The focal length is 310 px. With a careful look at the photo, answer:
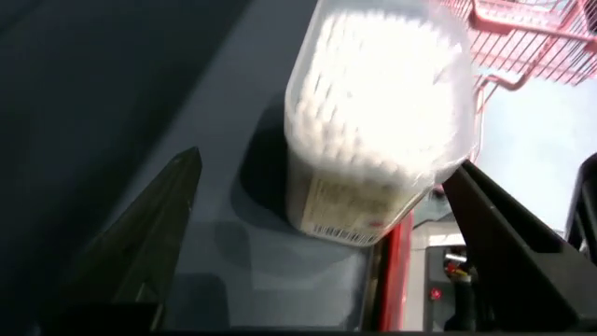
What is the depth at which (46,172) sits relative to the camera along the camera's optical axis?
0.580ft

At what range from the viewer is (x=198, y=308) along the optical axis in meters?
0.14

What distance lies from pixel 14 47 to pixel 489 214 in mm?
297

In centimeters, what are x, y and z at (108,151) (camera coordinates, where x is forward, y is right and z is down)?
(18.4, -11.4, -1.3)

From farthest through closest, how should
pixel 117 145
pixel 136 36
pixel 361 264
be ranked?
pixel 136 36
pixel 117 145
pixel 361 264

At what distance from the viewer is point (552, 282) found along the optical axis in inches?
2.91

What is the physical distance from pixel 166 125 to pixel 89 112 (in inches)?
2.09

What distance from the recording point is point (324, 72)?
0.11m

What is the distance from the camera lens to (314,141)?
97 millimetres

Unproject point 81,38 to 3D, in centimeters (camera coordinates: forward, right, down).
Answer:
(22.4, -15.8, -9.8)

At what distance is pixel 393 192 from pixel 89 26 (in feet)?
0.84

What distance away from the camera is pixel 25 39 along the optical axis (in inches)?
8.50

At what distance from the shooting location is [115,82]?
0.21 m

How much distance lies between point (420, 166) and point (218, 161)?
11.9cm

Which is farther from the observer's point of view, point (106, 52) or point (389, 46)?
point (106, 52)

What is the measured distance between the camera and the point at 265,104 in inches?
7.83

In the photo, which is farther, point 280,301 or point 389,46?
point 280,301
